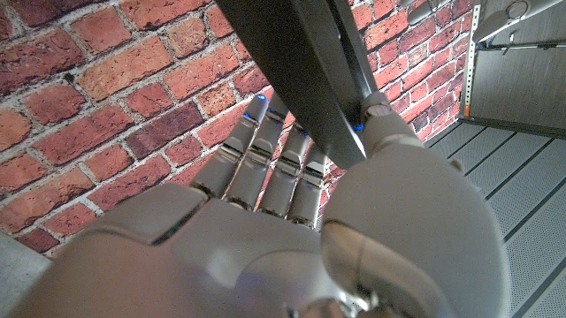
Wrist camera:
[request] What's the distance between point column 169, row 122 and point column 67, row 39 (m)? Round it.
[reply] 0.22 meters
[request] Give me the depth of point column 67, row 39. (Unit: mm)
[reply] 386 millimeters
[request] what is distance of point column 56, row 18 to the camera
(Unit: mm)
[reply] 372 millimeters
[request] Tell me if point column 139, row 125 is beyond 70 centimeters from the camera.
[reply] No
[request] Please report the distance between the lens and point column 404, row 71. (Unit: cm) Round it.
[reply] 74 centimeters
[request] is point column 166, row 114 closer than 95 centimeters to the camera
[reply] Yes
